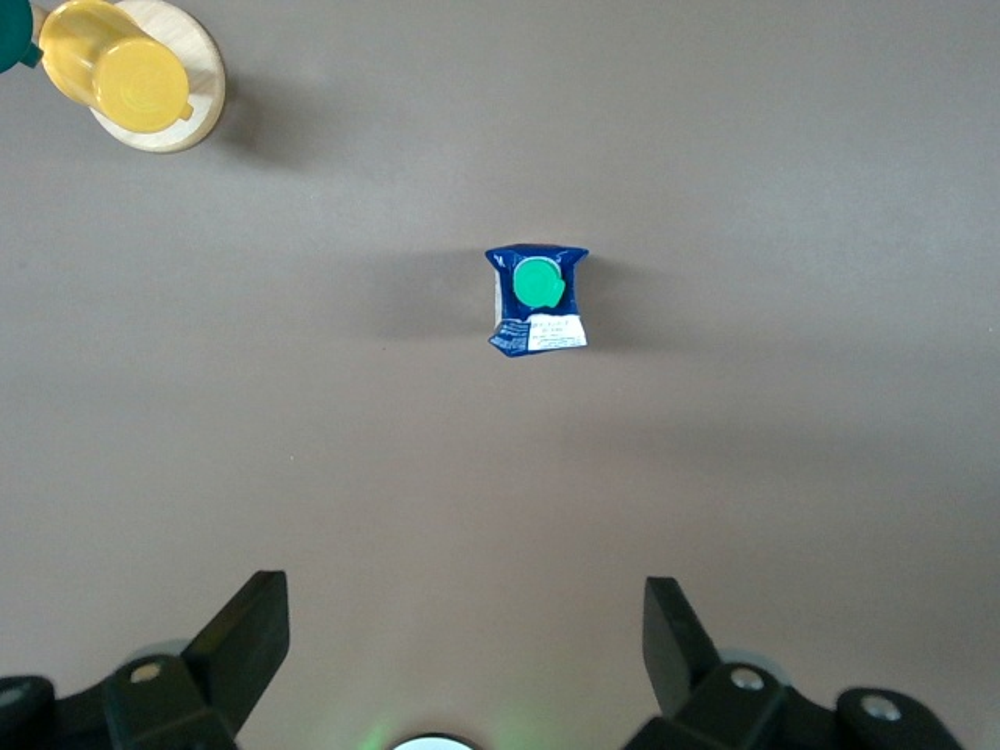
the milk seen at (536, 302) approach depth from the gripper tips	242 mm
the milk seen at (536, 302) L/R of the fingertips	right
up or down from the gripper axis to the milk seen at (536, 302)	up
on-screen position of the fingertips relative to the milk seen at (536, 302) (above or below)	below
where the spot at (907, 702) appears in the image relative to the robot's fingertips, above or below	below
